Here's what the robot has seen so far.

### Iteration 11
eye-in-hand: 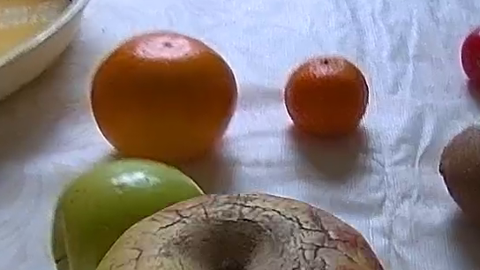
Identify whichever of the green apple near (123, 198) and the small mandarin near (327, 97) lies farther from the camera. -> the small mandarin

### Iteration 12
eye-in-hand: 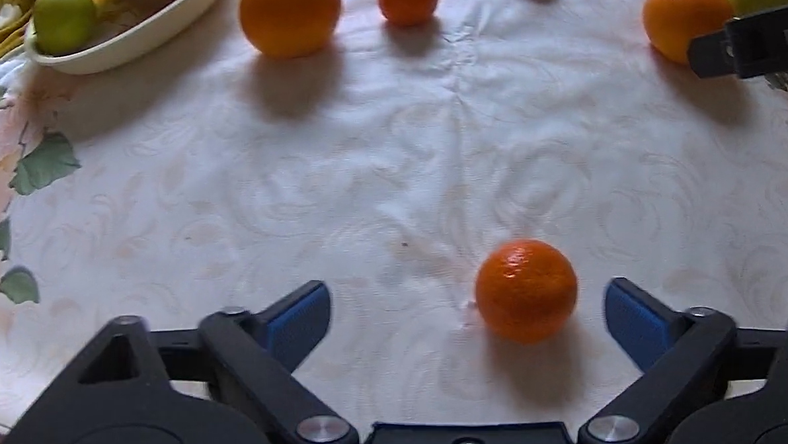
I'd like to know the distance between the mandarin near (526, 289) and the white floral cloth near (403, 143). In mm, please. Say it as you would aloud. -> one hundred millimetres
